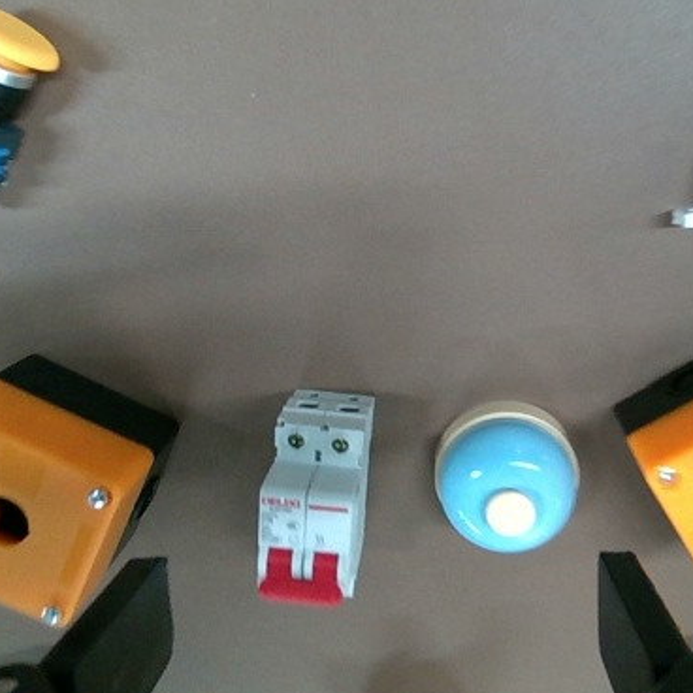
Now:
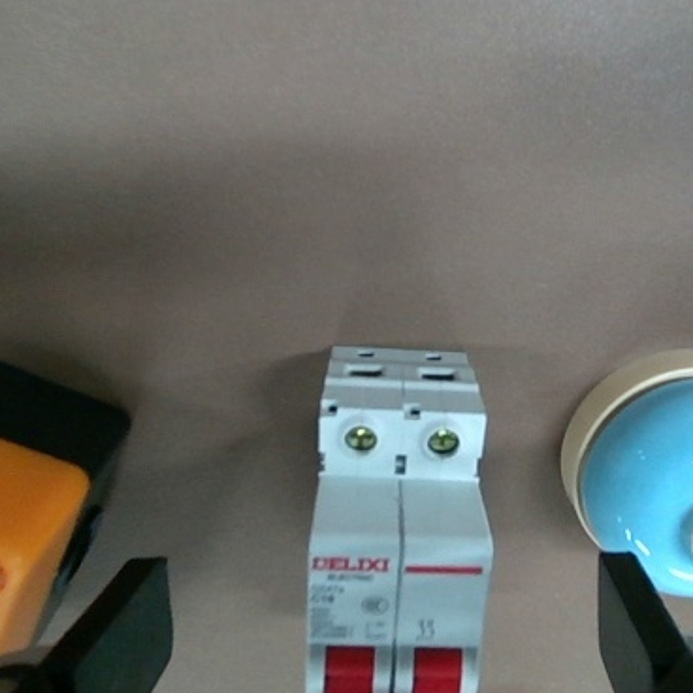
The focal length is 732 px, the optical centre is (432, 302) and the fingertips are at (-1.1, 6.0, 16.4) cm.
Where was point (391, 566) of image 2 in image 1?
[301, 505]
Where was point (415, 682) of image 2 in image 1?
[313, 570]
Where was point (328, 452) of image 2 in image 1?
[279, 447]
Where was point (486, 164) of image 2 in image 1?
[400, 275]
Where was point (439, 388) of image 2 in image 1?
[344, 415]
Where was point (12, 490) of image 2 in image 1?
[116, 455]
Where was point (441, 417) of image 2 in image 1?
[340, 431]
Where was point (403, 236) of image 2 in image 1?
[339, 326]
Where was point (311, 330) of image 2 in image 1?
[284, 379]
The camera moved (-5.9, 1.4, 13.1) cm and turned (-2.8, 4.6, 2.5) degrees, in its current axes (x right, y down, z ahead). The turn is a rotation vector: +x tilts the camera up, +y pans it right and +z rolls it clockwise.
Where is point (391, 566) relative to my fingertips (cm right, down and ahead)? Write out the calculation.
Match in image 1: (301, 505)
Lens distortion: small
Corrected for the turn = (301, 505) rotated by (2.8, -4.6, -2.5) degrees = (250, 477)
Disparity in x = 250 - 391 = -141 px
Pixels from centre = 250 - 432 = -182 px
Depth = (focal length · move right - pixels from centre · move ahead) / disparity = (732 · (-5.9) - (-182) · 13.1) / (-141) = (-4318.8 - (-2384.2)) / (-141) = -1934.6 / (-141) = 13.7 cm
Right of the camera = (x - centre x) · depth / focal length = (391 - 432) · 13.7 / 732 = -0.8 cm
Down from the camera = (y - centre y) · depth / focal length = (566 - 302) · 13.7 / 732 = 4.9 cm
From the fingertips = (right, down, depth) - fingertips = (-0.8, 4.9, 13.7) - (-1.1, 6.0, 16.4) = (0.3, -1.1, -2.7) cm
Would closing now pinch that exact spot? maybe
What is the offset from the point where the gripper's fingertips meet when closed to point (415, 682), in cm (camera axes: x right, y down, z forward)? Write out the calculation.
Match in image 1: (313, 570)
Lens distortion: small
Corrected for the turn = (313, 570) rotated by (2.8, -4.6, -2.5) degrees = (265, 540)
Disparity in x = 265 - 415 = -150 px
Pixels from centre = 265 - 432 = -167 px
Depth = (focal length · move right - pixels from centre · move ahead) / disparity = (732 · (-5.9) - (-167) · 13.1) / (-150) = (-4318.8 - (-2187.7)) / (-150) = -2131.1 / (-150) = 14.2 cm
Right of the camera = (x - centre x) · depth / focal length = (415 - 432) · 14.2 / 732 = -0.3 cm
Down from the camera = (y - centre y) · depth / focal length = (682 - 302) · 14.2 / 732 = 7.4 cm
From the fingertips = (right, down, depth) - fingertips = (-0.3, 7.4, 14.2) - (-1.1, 6.0, 16.4) = (0.8, 1.4, -2.2) cm
Would closing now pinch that exact spot? maybe
